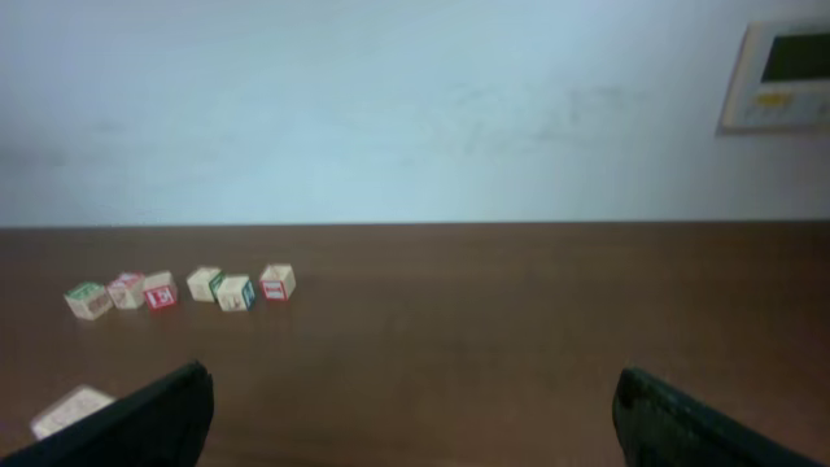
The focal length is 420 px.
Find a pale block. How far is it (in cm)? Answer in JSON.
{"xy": [87, 299], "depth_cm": 49.5}
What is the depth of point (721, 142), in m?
0.555
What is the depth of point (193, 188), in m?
0.684
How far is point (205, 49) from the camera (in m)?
0.570
